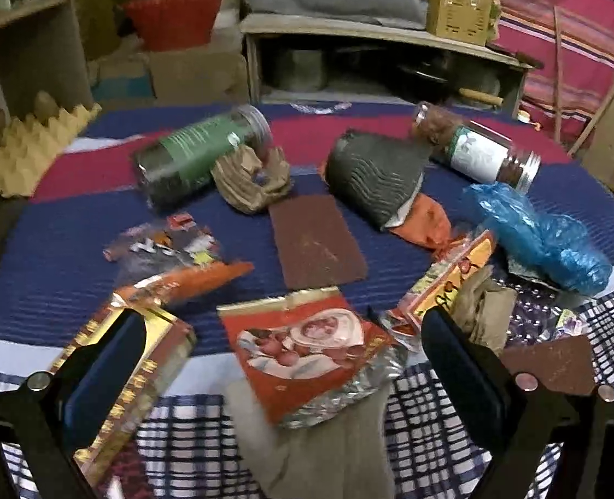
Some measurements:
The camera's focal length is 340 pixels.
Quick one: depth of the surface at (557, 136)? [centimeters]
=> 118 cm
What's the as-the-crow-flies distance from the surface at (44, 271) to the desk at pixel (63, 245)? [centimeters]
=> 3 cm
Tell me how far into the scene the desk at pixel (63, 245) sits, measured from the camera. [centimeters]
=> 24 cm
